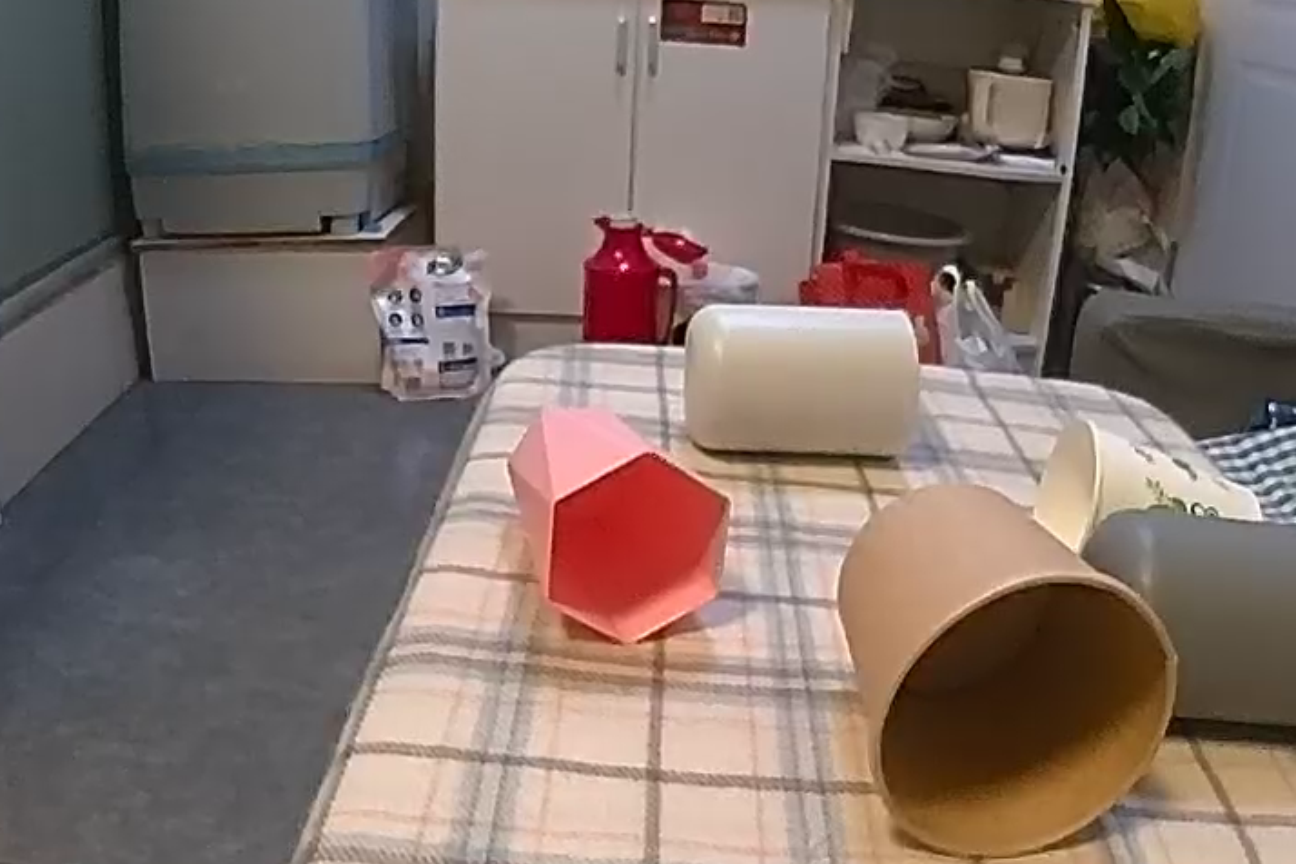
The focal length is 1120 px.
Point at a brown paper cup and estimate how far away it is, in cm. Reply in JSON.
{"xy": [1006, 667], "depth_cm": 35.7}
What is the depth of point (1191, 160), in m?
1.993
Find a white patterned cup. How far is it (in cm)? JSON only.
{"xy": [1124, 471], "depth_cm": 38.6}
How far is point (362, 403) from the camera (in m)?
1.925
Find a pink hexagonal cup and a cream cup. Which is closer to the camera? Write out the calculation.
Pink hexagonal cup: pixel (623, 525), depth ≈ 37.1 cm
Cream cup: pixel (805, 382), depth ≈ 49.4 cm
Depths: 37.1 < 49.4
Answer: pink hexagonal cup
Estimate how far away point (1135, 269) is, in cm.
213.4
